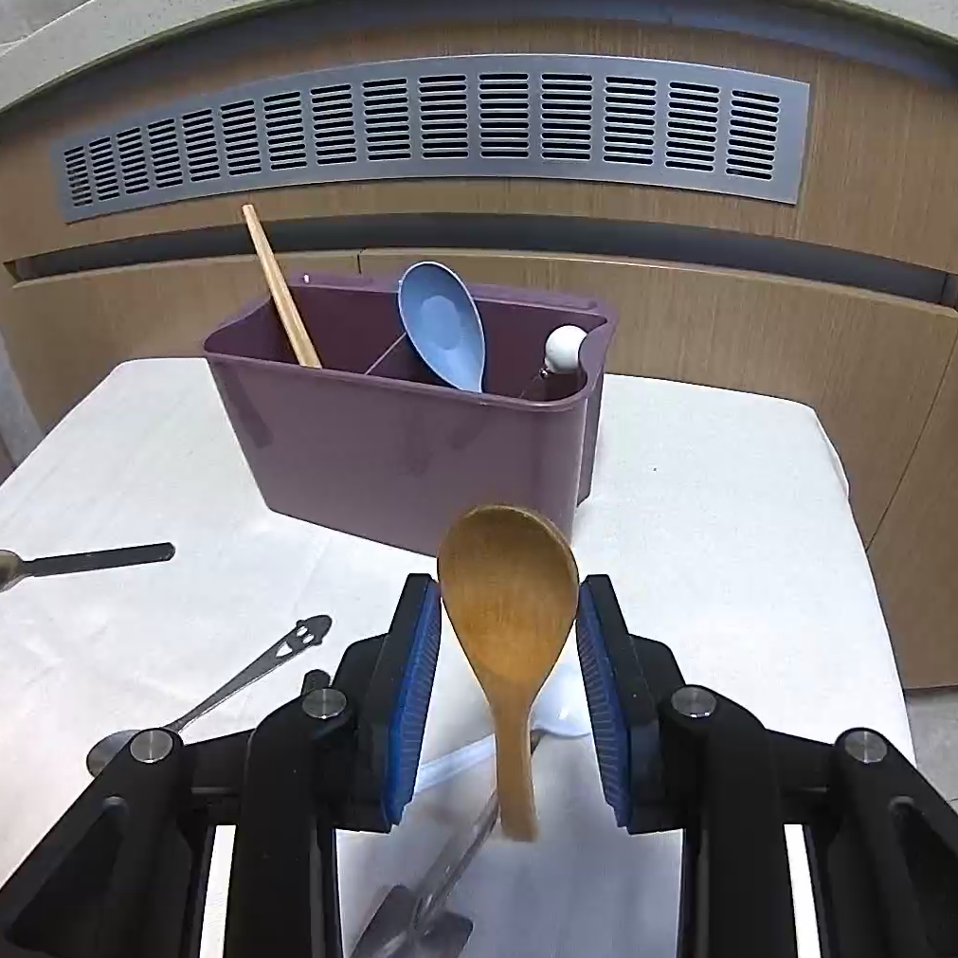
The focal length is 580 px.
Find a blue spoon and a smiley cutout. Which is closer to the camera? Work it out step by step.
Blue spoon: at (443, 326), depth ≈ 27.2 cm
Smiley cutout: at (247, 681), depth ≈ 22.4 cm
Depths: 22.4 < 27.2
Closer to the camera: smiley cutout
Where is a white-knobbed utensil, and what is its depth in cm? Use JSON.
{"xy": [565, 350], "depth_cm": 25.1}
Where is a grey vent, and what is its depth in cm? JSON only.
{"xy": [437, 132], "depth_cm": 32.3}
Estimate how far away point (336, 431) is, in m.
0.247
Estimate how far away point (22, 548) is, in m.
0.277
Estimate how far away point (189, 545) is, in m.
0.288
